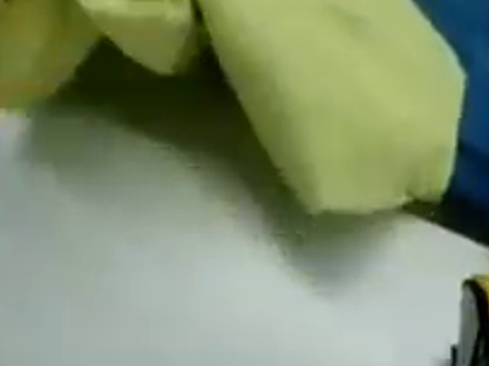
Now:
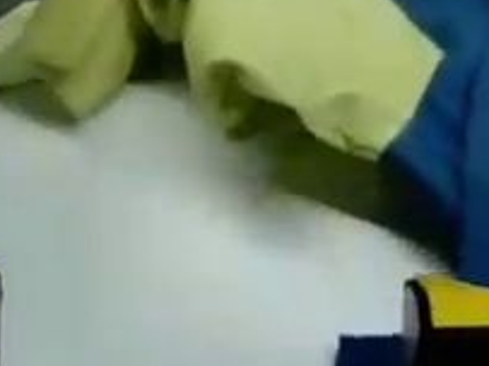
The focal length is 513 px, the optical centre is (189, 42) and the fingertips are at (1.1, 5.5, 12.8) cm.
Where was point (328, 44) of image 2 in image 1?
[348, 45]
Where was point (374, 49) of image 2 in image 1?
[396, 42]
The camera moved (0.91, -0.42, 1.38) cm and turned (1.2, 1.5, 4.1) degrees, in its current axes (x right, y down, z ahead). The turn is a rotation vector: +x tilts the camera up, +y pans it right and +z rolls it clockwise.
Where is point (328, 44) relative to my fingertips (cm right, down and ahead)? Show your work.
In image 1: (348, 45)
Lens distortion: too large to triangulate
Estimated depth ≈ 21.6 cm
Right of the camera = (x - centre x) * depth / focal length = (328 - 189) * 21.6 / 513 = 5.9 cm
Down from the camera = (y - centre y) * depth / focal length = (44 - 42) * 21.6 / 513 = 0.1 cm
From the fingertips = (right, down, depth) - fingertips = (5.9, 0.1, 21.6) - (1.1, 5.5, 12.8) = (4.8, -5.4, 8.8) cm
Between the fingers? no
